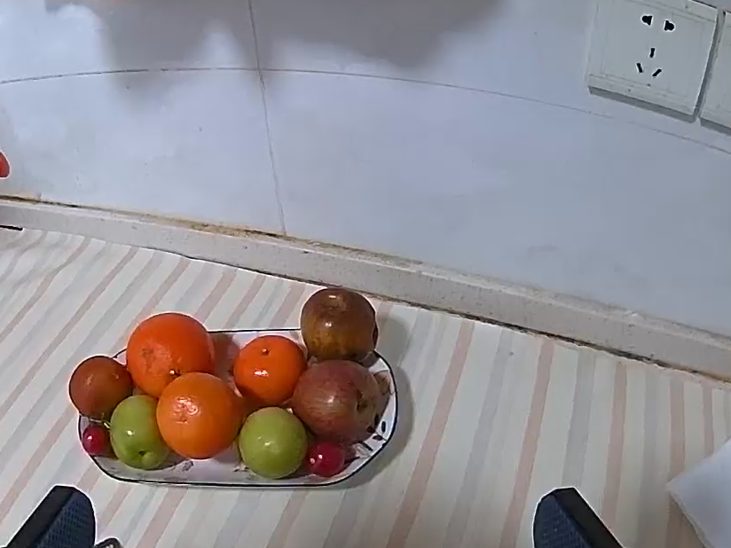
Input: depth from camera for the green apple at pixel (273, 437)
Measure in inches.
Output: Roughly 15.2 in.
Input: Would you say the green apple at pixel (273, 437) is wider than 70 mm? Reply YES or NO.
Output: NO
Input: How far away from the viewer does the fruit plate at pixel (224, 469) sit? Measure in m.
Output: That's 0.428 m.
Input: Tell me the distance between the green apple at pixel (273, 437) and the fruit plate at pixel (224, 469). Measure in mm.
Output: It comes to 68 mm.
